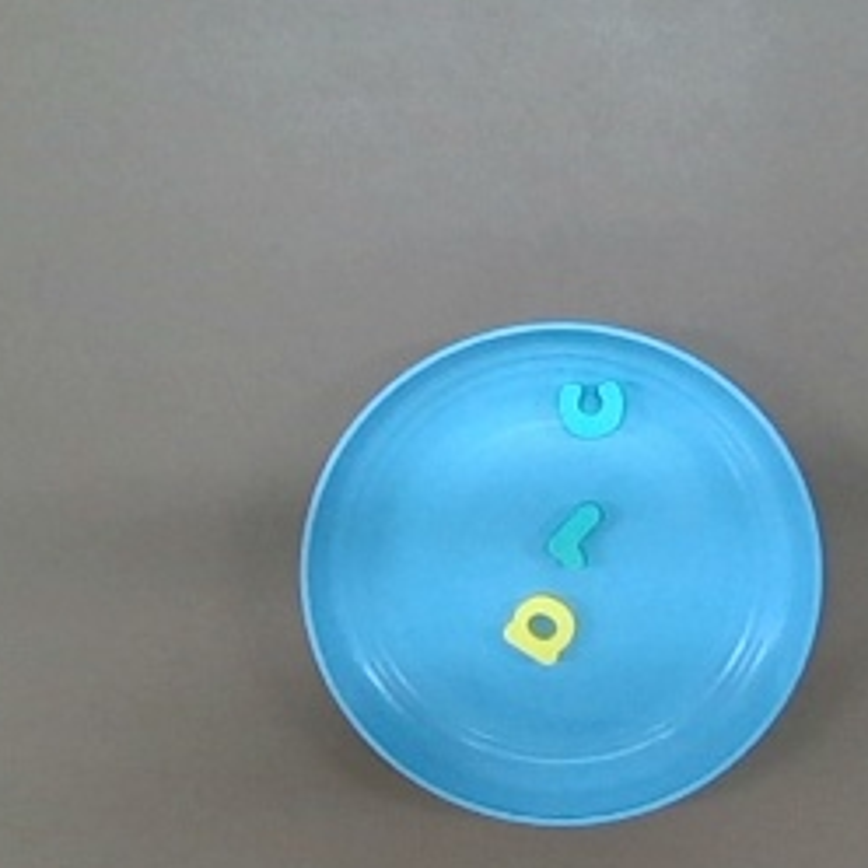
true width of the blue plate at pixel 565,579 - 197 mm.
